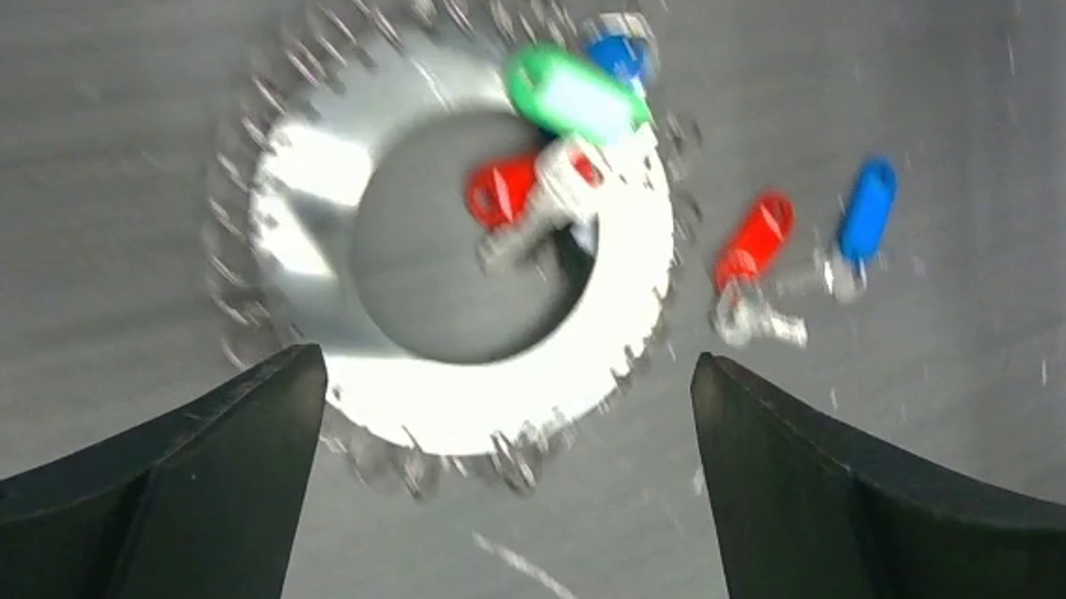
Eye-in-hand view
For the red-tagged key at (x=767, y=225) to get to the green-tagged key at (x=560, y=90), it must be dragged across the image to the left.
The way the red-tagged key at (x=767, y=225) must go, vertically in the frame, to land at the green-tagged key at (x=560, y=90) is up.
